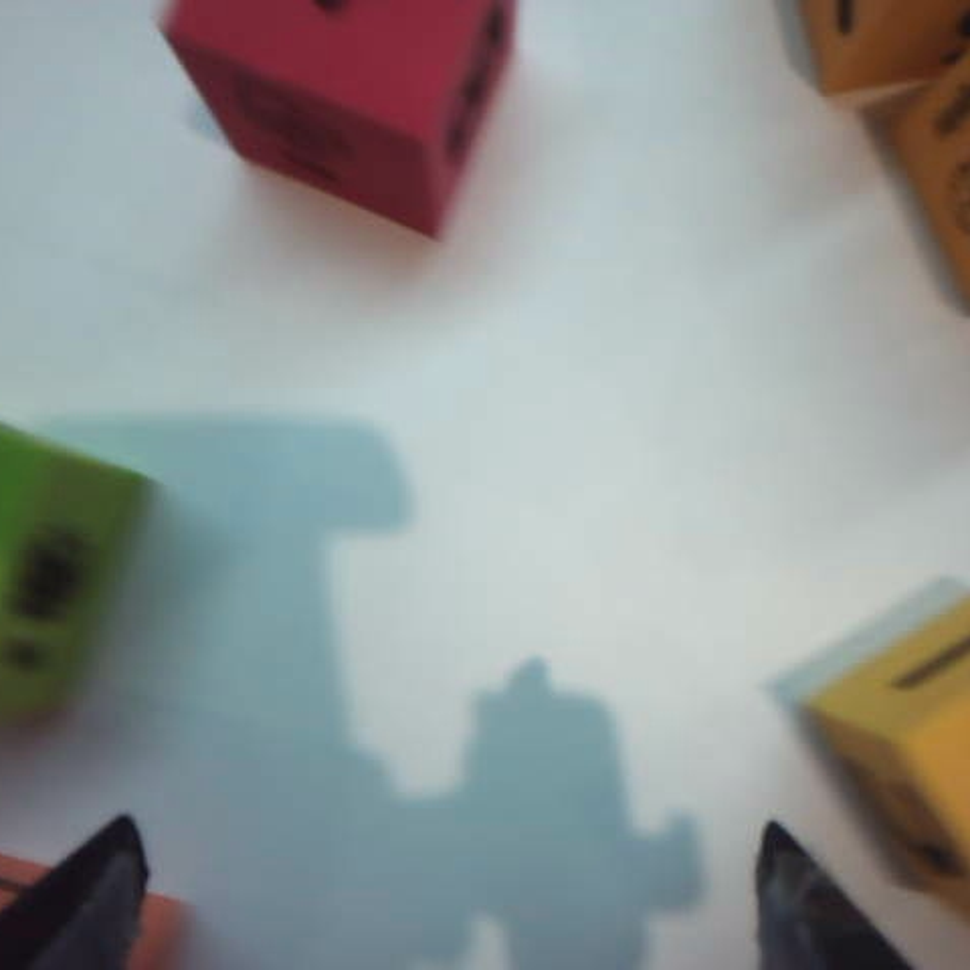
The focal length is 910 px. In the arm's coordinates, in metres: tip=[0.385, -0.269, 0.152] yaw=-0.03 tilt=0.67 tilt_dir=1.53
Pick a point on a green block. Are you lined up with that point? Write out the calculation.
Green block: pixel (5, 526)
Spot straight below the gripper: (488, 736)
Error right in the image ≈ -0.081 m
Error up in the image ≈ 0.039 m
Image right, in the arm's axes = (cos(yaw), sin(yaw)) = (cos(-0.03), sin(-0.03)) = (1.000, -0.030)
Image up, in the arm's axes = (-sin(yaw), cos(yaw)) = (0.030, 1.000)
Move = error right × image right + error up × image up = -0.081 × (1.000, -0.030) + 0.039 × (0.030, 1.000) = (-0.080, 0.041) m
Target = tip + move = (0.385, -0.269) + (-0.080, 0.041) = (0.305, -0.228) m
Length of the move = √((-0.080)² + 0.041²) = 0.090 m
Lined up (within 0.02 m)? 0.090 ≥ 0.02, so no
